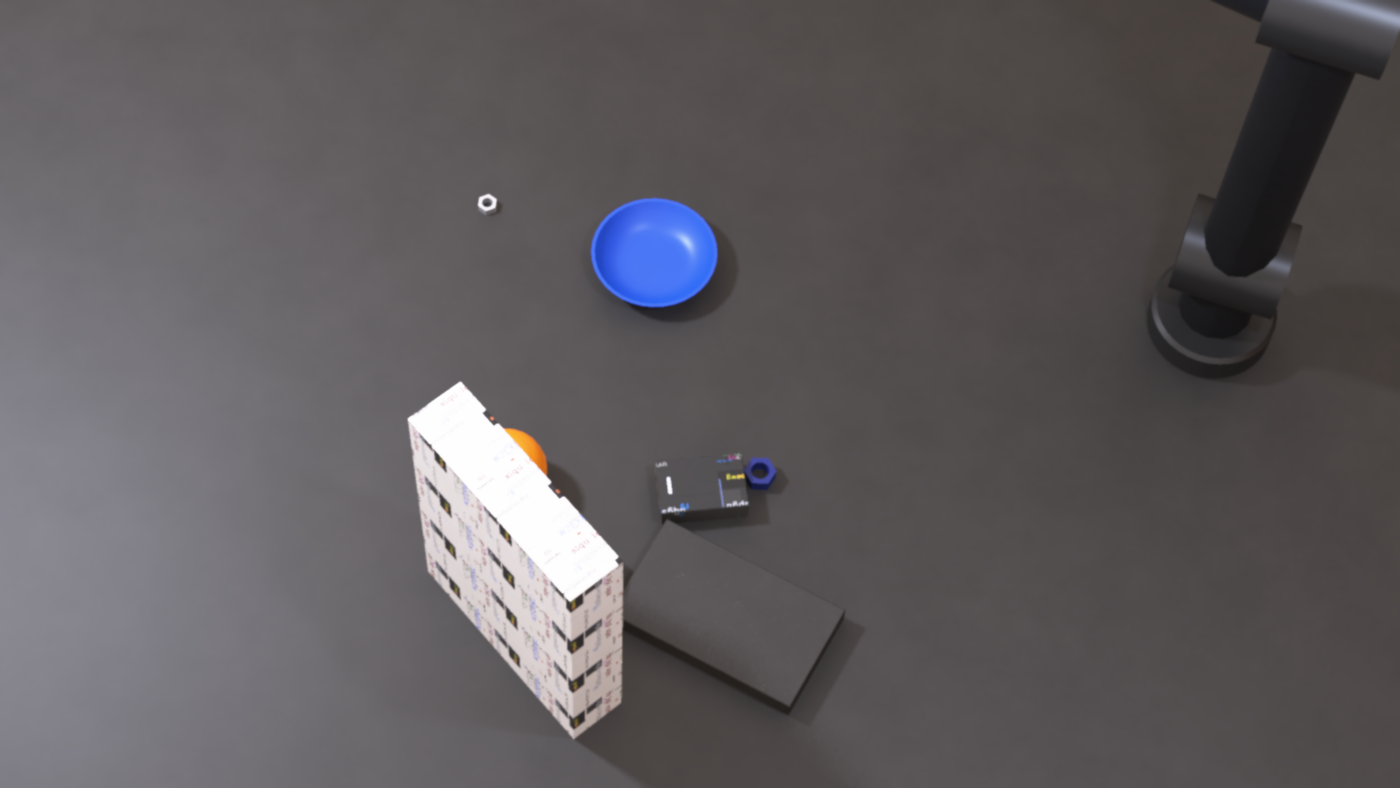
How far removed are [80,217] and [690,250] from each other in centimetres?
57.8

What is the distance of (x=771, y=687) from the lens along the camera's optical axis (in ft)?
8.031

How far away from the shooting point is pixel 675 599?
2.484m

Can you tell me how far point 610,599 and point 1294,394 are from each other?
747 millimetres

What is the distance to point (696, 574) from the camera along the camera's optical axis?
249.6 cm

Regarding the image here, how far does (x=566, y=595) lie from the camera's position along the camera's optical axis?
2.184 m

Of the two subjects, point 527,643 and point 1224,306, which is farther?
point 1224,306

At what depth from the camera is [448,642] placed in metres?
2.481

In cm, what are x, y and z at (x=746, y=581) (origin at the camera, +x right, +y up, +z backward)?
(4.1, -16.5, -249.4)

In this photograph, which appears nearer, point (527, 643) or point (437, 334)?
point (527, 643)

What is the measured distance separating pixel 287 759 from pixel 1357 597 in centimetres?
95.6

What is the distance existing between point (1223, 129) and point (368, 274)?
2.760 feet

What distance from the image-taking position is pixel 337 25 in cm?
278.5

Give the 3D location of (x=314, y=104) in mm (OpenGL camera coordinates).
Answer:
(-374, 281, -2741)

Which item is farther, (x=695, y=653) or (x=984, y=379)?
(x=984, y=379)

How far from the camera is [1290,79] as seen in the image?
2180 mm

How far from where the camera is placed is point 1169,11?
2.823 metres

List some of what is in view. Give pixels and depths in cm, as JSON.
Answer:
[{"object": "nut", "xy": [763, 466], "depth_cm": 256.4}]
